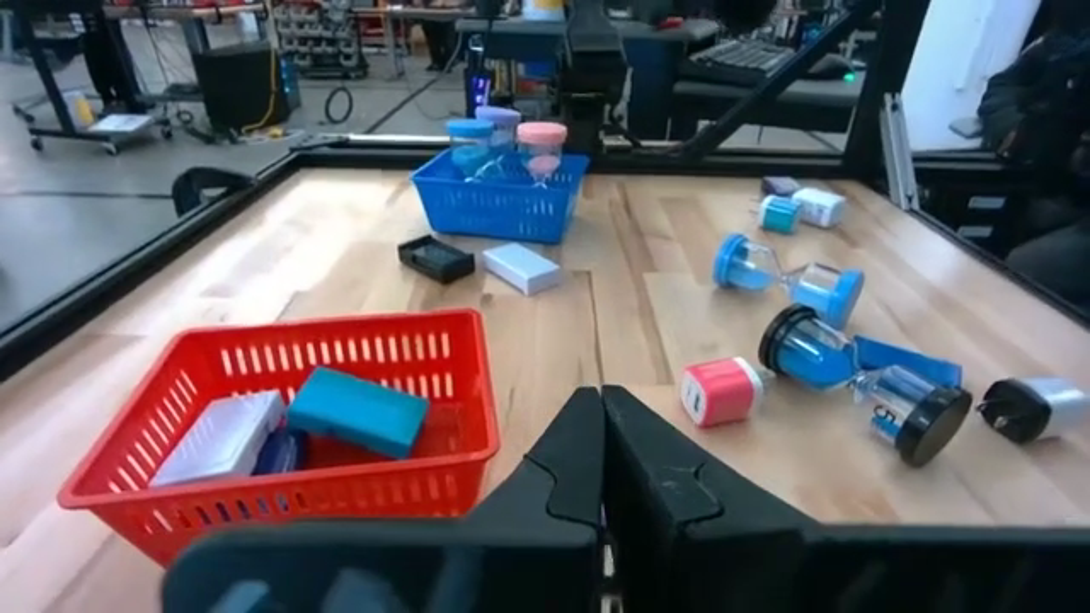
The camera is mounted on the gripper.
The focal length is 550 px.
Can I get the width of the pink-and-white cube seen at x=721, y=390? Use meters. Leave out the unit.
0.044
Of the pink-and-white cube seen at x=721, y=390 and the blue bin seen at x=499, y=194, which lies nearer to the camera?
pink-and-white cube
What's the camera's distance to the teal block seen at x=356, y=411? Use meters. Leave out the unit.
0.271
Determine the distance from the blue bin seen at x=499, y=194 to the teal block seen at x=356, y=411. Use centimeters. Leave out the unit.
28.0
